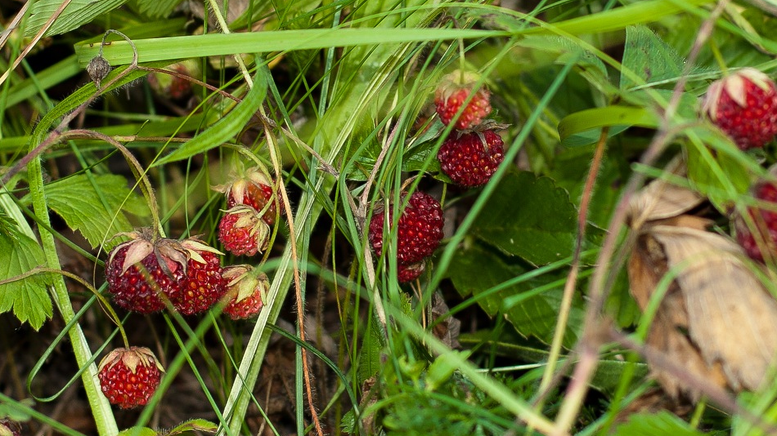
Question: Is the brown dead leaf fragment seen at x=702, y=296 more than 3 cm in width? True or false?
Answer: false

